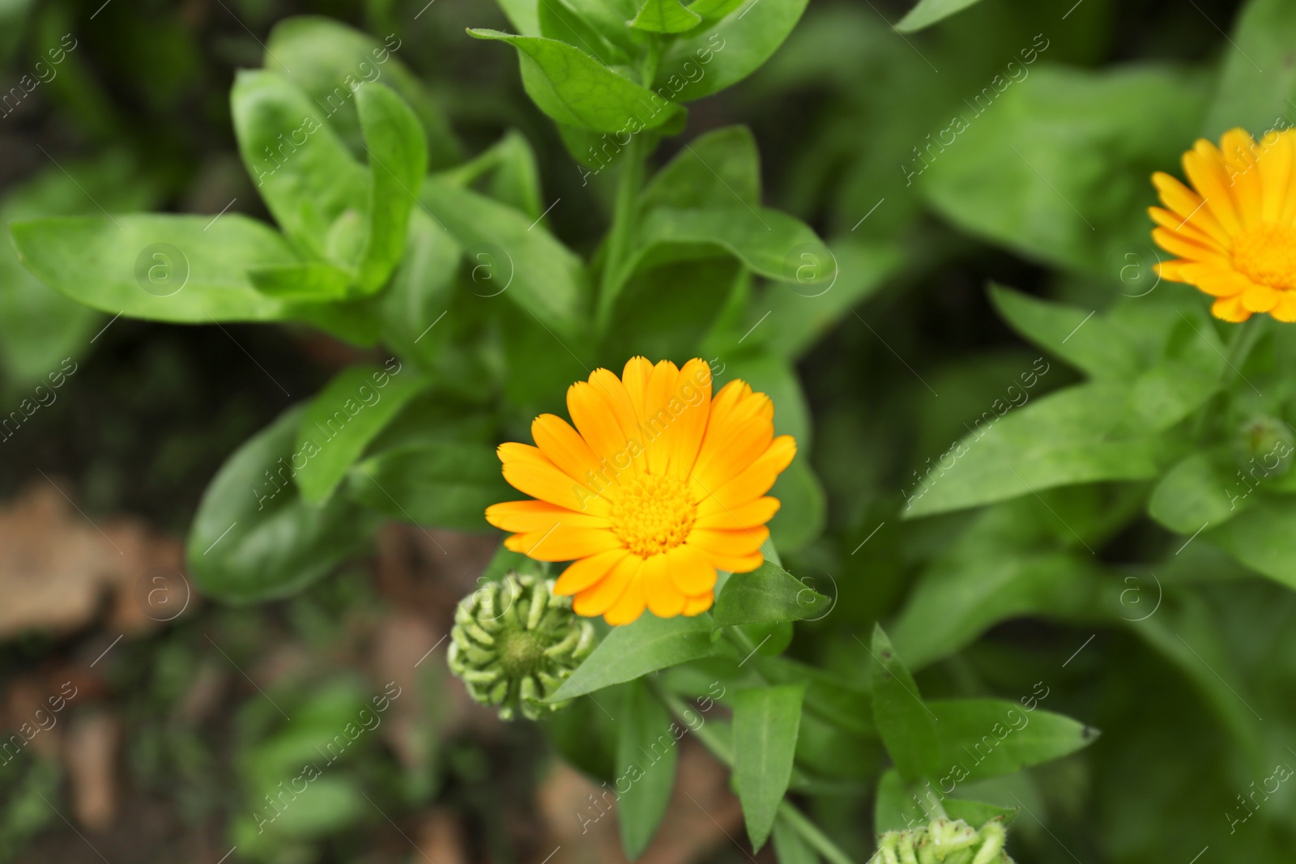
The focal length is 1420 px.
> Between the green leaf seen at (159, 266) and the green flower bud seen at (517, 644), what's the distance?
102 mm
> State how much farther from the camera the surface at (75, 585) is than the plant stem seen at (622, 220).
100 mm
> Estimate how far from the lens the flower center disc seen at (654, 514) is.
220 mm
> Determine whether the flower head seen at (647, 487) is positioned at a distance of less than 100 mm from the camera. Yes or no?
no
> How much is the distance from the surface at (741, 474) to the flower center disc seen at (654, 514)?
17 mm
> Estimate the camera's range to the green flower bud seen at (517, 644).
228 mm
